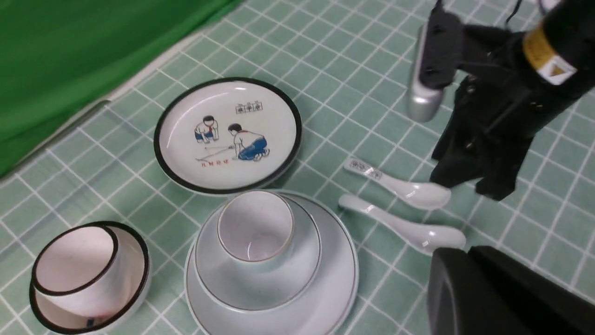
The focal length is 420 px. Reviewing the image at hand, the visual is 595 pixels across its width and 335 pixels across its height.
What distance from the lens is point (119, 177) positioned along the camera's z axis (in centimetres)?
52.4

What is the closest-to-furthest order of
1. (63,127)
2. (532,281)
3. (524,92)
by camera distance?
(532,281) < (524,92) < (63,127)

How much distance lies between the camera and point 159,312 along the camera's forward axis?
430mm

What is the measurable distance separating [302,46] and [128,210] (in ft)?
1.146

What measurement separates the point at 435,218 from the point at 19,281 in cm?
46.2

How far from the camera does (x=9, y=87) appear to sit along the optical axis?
492mm

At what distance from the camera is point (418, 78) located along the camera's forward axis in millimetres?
279

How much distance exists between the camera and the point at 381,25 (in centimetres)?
66.8

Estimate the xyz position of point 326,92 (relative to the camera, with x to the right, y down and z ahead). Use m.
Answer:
(0.039, -0.114, 0.595)

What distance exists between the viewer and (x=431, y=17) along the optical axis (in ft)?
1.002

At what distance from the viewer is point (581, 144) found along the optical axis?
0.536m

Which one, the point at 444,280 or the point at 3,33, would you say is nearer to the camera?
the point at 444,280

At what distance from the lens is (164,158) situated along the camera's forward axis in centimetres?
51.5

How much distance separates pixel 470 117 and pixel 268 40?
1.347ft

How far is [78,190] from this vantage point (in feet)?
1.685

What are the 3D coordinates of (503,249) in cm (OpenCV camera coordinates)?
(22.3, 8.4, 46.1)

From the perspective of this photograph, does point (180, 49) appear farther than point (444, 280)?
Yes

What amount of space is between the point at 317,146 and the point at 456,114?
0.733 feet

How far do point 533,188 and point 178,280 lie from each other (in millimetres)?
421

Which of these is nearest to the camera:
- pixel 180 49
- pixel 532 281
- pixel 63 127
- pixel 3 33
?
pixel 532 281

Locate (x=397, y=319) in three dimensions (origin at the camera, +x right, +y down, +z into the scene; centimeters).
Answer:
(9.8, 14.7, 42.2)

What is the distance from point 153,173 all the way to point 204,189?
8.5 centimetres

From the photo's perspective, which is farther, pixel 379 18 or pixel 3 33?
pixel 379 18
